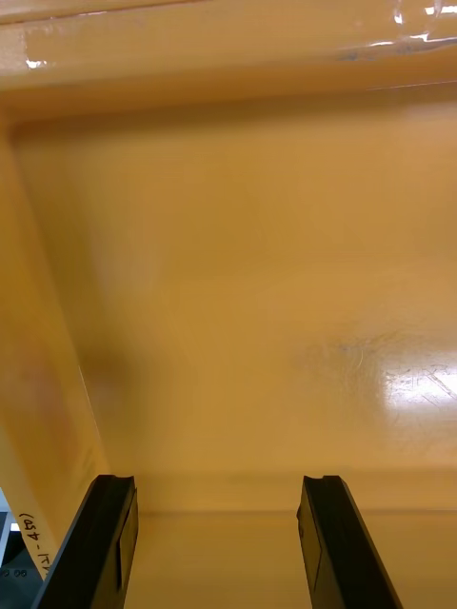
1. What's the z-distance of the spot at (276, 249) from the camera? Give it in cm. Answer in a sentence.
I'd say 19 cm.
2. What distance is the spot at (88, 480) from the camera at? Give it in cm. Tell me briefly.
Approximately 24 cm.
3. Looking at this photo, what's the depth of the spot at (395, 520)? Give it in cm. Tell me briefly.
Approximately 26 cm.
4. The spot at (27, 540) — depth? Give it in cm. Tell me briefly.
Looks like 19 cm.
